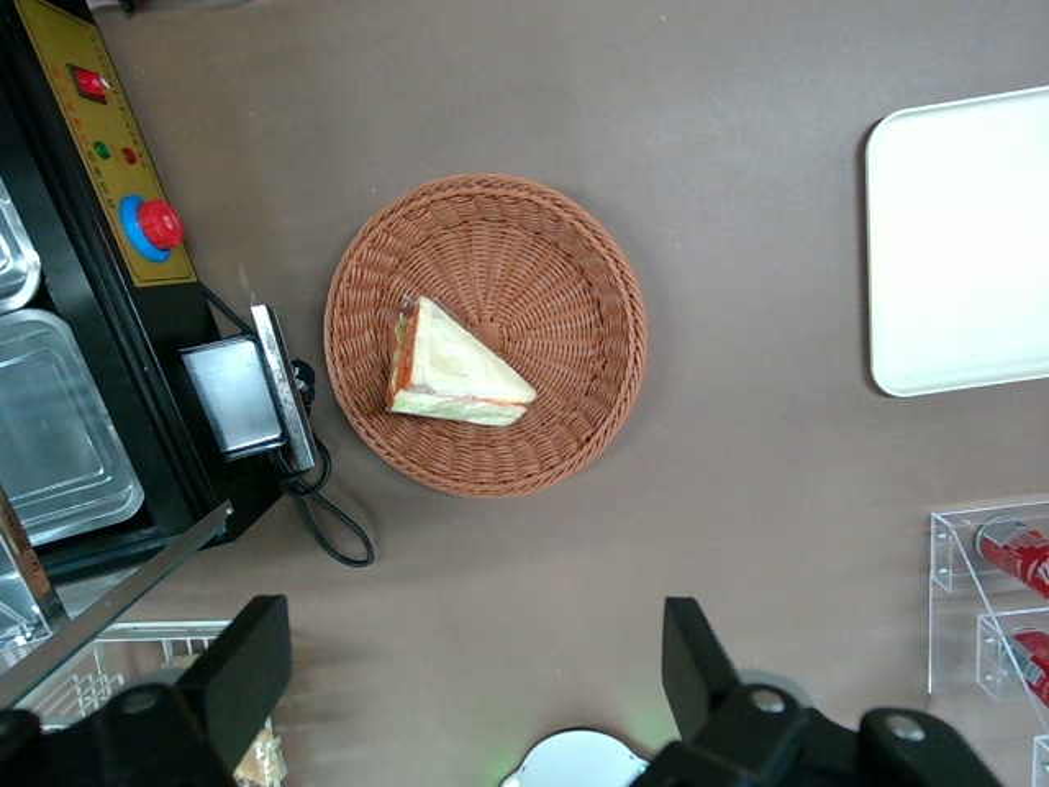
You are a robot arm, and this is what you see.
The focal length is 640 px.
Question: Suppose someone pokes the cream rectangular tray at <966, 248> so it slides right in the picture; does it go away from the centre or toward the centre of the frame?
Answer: Away from the centre

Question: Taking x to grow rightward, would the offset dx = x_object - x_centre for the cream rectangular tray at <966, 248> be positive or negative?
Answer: Positive

